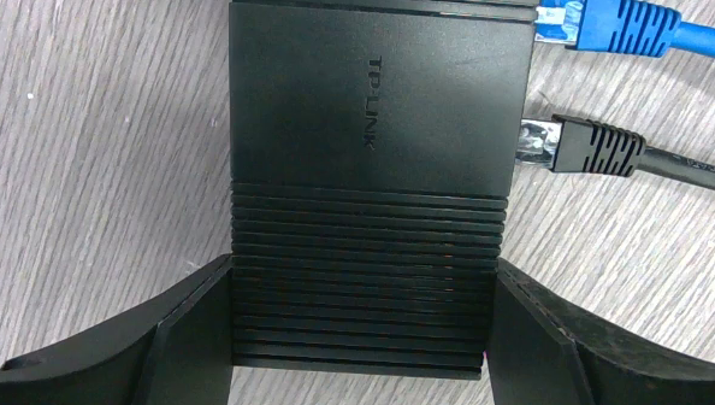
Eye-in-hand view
Q: Looking at this photo, what's the depth of pixel (466, 162), in m?
A: 0.116 m
Q: From the camera's point of view, which is nearer: pixel (220, 286) or pixel (183, 346)?
A: pixel (183, 346)
Q: How far are pixel (220, 286) and pixel (466, 162) from each other, in m?
A: 0.064 m
Q: Which is nearer to the camera, would you say: pixel (170, 291) or pixel (710, 141)?
A: pixel (170, 291)
Q: Now find how far pixel (634, 58) is from pixel (183, 346). (Unit: m)
A: 0.131 m
Q: From pixel (116, 66), how far is pixel (170, 291), in m?
A: 0.064 m
Q: Tell me if pixel (634, 58) is beyond 0.1 m from the camera.
A: yes
